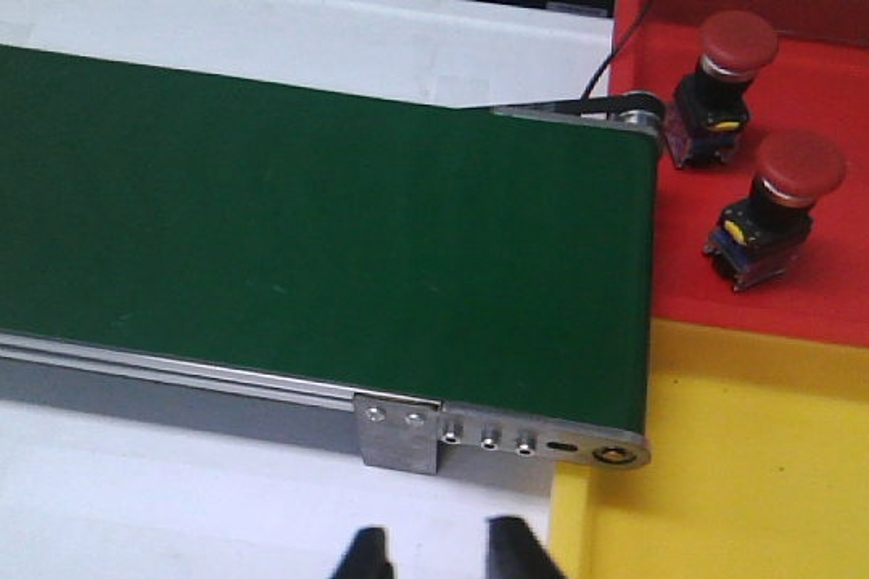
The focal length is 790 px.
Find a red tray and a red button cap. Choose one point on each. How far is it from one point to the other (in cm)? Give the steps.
Red tray: pixel (868, 282), depth ≈ 41.1 cm
Red button cap: pixel (739, 41), depth ≈ 38.6 cm
Difference across the image ≈ 13.7 cm
Depth difference = 41.1 - 38.6 = 2.5 cm
Straight-line distance = √(difference across the image² + depth difference²) = √(13.7² + 2.5²) = 13.9 cm
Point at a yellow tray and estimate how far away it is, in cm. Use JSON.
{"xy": [771, 563], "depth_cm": 34.0}
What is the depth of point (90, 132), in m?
0.358
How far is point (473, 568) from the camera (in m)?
0.341
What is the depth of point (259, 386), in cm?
30.9
